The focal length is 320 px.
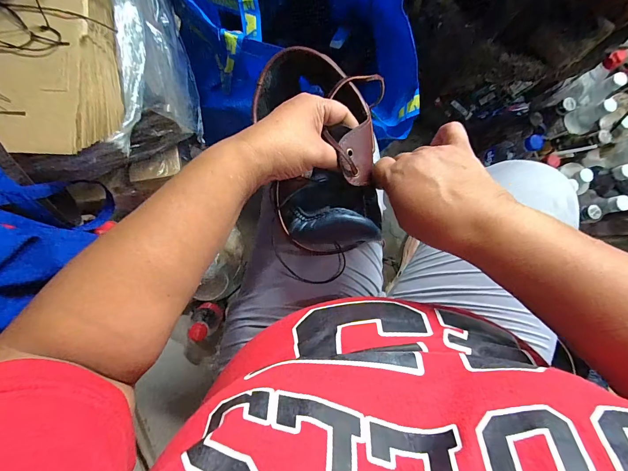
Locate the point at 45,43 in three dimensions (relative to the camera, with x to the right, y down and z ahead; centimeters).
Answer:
(-25.6, -18.3, 30.6)

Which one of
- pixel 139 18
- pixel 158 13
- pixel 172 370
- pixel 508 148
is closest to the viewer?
pixel 139 18

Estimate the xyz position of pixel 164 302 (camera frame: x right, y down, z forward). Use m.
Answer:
(-0.105, 0.047, 0.225)

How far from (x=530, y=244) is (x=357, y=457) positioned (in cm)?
17.1

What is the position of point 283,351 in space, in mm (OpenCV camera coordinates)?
(-24, 92, 254)

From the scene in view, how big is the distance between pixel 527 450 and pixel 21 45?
0.486 m

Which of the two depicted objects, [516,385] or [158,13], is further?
[158,13]

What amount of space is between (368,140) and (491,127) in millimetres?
590

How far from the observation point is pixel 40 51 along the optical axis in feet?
0.997

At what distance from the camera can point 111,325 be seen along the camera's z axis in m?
0.201

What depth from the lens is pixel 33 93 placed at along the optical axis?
0.300m

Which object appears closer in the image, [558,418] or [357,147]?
[558,418]

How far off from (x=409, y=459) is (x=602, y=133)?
2.683 ft

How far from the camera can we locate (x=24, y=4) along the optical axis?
12.14 inches

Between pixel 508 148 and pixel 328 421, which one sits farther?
pixel 508 148

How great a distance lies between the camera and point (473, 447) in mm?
146

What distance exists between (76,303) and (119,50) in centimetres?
30.2

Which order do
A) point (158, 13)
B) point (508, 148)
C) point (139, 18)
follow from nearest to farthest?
1. point (139, 18)
2. point (158, 13)
3. point (508, 148)

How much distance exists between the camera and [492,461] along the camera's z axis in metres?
0.141

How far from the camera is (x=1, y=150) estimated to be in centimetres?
29.4

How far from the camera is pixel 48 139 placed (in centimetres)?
29.7

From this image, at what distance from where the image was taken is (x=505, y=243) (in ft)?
0.724

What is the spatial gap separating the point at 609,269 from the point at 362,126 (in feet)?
0.715
